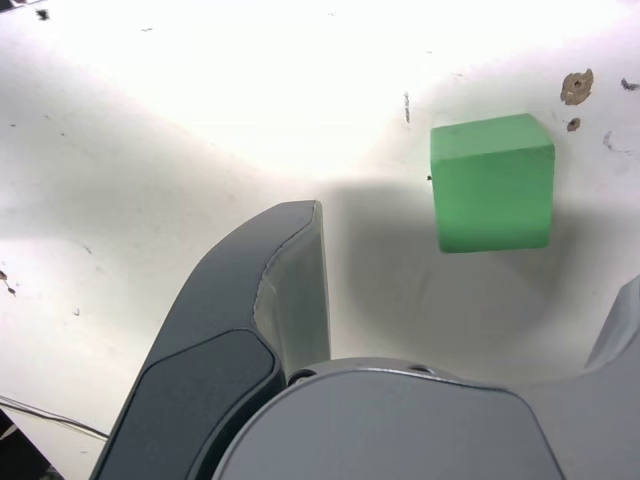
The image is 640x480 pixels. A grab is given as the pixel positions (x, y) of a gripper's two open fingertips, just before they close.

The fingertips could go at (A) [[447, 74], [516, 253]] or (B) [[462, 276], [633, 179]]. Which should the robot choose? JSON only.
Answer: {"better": "A", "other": "slips"}

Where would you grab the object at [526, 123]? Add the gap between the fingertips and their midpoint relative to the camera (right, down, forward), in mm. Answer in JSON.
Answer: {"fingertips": [[407, 182], [566, 163]], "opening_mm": 62, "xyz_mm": [70, -28, 165]}

